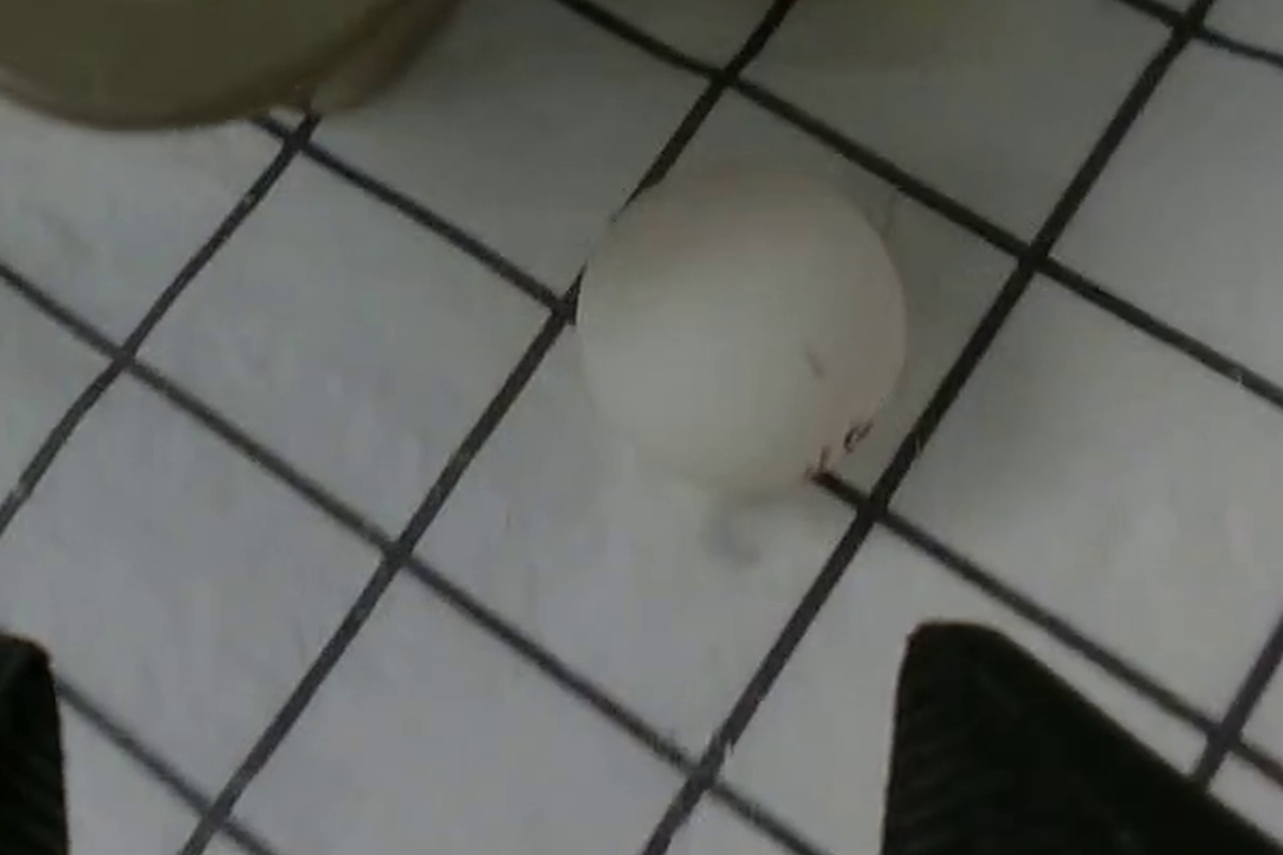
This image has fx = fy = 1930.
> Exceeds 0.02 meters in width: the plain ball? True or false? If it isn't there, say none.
true
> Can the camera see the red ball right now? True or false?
false
